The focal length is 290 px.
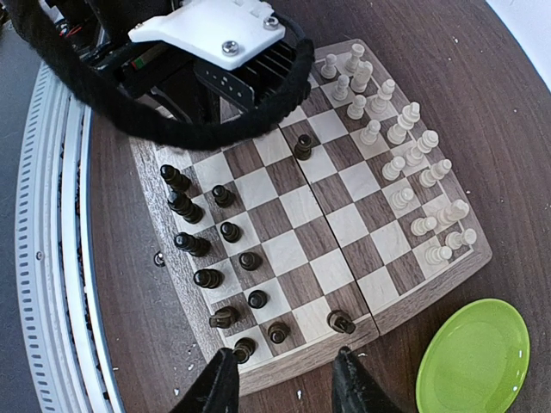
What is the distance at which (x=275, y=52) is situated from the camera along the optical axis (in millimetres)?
115

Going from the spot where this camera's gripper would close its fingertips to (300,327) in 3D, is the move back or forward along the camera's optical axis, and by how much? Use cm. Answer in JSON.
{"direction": "forward", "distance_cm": 13.1}

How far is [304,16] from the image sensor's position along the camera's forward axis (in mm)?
345

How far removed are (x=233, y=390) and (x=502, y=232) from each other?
32.6 centimetres

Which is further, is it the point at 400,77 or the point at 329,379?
the point at 400,77

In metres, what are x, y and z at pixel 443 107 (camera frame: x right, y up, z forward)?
(0.201, 0.120, 0.307)

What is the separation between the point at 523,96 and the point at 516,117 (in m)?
0.059

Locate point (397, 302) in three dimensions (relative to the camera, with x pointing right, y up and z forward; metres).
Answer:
(0.100, -0.084, 0.227)

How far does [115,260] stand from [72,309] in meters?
0.081

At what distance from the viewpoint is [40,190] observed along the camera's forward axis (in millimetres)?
278

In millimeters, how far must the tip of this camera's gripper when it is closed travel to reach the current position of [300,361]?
145

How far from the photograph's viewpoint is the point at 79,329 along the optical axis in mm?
241

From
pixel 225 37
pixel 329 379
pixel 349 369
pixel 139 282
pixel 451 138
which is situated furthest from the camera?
pixel 451 138

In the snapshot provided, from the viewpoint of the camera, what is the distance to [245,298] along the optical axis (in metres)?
0.230

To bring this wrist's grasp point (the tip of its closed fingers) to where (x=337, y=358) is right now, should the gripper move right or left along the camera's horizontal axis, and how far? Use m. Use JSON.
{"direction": "right", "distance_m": 0.018}

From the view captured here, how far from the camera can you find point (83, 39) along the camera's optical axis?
33.0cm

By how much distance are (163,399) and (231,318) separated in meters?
0.134

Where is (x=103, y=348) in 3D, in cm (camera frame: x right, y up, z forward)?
(-18.1, -14.8, 23.7)

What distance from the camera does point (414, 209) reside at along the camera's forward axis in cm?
24.9

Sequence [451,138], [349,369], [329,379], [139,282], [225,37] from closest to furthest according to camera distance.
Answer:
[349,369] → [225,37] → [329,379] → [139,282] → [451,138]

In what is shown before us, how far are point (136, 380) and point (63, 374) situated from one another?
0.099m

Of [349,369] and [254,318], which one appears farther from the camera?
[254,318]

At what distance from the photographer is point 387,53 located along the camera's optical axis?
32.8 cm

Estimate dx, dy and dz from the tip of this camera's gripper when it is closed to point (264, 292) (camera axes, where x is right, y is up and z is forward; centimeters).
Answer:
(-1.4, -1.7, 13.9)

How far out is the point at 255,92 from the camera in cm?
11.3

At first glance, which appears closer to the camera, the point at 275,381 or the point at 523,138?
the point at 275,381

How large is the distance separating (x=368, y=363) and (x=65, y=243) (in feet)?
1.118
